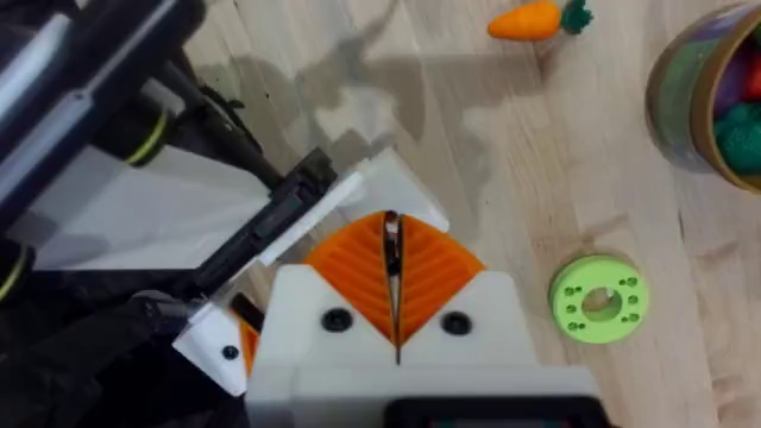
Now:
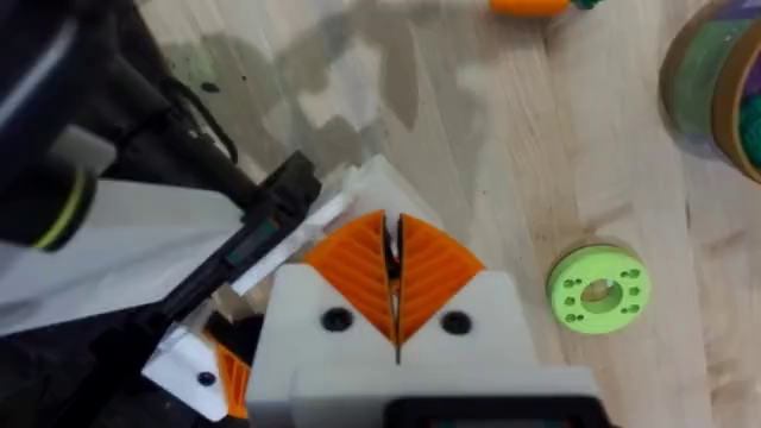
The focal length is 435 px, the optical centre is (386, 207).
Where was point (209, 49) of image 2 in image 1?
[237, 69]
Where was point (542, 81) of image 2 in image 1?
[538, 99]
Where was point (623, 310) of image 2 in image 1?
[623, 319]
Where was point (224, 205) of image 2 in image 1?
[253, 182]
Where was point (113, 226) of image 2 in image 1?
[169, 178]
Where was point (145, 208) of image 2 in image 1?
[192, 172]
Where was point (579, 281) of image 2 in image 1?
[579, 289]
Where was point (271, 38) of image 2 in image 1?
[293, 59]
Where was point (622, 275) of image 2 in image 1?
[620, 283]
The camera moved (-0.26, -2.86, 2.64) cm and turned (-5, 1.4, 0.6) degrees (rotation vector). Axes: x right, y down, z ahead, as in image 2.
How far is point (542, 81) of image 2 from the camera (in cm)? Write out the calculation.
Match in image 1: (538, 99)
Lens distortion: small
Without the rotation = (538, 99) rotated by (5, -1.4, -0.6) degrees = (529, 57)
Shift in y = 57 - 81 = -24 px
Pixels from centre = 57 - 207 = -150 px
Depth = (focal length · move down - pixels from centre · move ahead) / shift = (435 · (-2.86) - (-150) · 2.64) / (-24) = (-1244.1 - (-396)) / (-24) = -848.1 / (-24) = 35.3 cm
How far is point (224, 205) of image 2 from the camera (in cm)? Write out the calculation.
Match in image 1: (253, 182)
Lens distortion: small
Without the rotation = (253, 182) rotated by (5, -1.4, -0.6) degrees = (240, 145)
Shift in y = 145 - 205 = -60 px
Pixels from centre = 145 - 207 = -62 px
Depth = (focal length · move down - pixels from centre · move ahead) / shift = (435 · (-2.86) - (-62) · 2.64) / (-60) = (-1244.1 - (-163.68)) / (-60) = -1080.42 / (-60) = 18.0 cm
